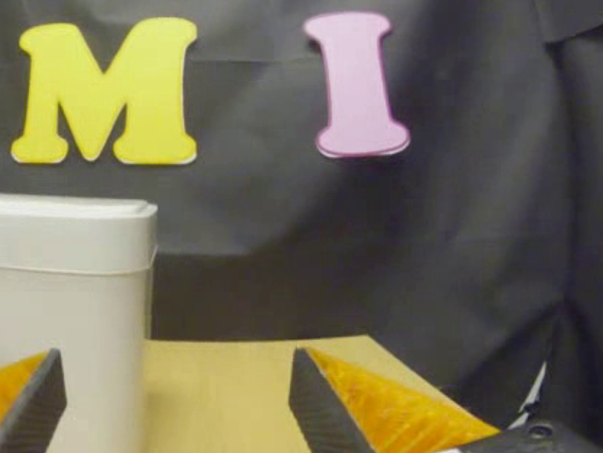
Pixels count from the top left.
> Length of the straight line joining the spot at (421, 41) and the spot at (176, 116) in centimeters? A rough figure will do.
49cm
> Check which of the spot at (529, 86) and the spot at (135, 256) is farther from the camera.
the spot at (529, 86)
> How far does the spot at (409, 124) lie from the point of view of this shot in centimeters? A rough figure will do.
80cm
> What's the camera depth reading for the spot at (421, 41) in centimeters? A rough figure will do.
78cm
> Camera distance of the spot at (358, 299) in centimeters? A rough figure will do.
85cm
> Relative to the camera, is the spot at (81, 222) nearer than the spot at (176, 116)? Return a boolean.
true
